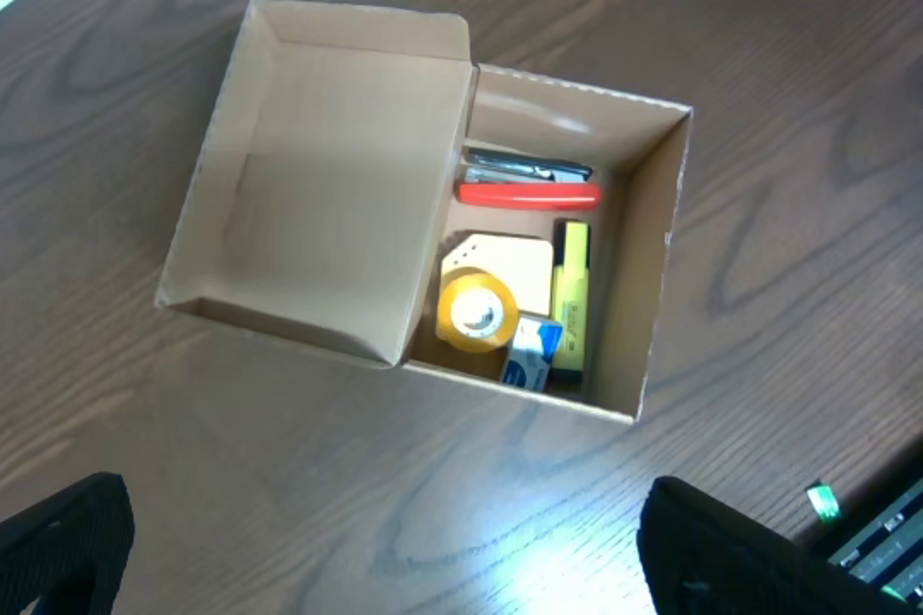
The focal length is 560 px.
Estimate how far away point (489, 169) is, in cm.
42.4
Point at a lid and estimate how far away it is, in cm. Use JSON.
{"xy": [313, 212], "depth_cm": 33.1}
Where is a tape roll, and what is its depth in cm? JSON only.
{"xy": [476, 306], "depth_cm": 39.4}
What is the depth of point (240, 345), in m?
0.428
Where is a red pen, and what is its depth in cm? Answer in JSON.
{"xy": [537, 197], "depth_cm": 40.9}
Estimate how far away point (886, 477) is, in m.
0.382
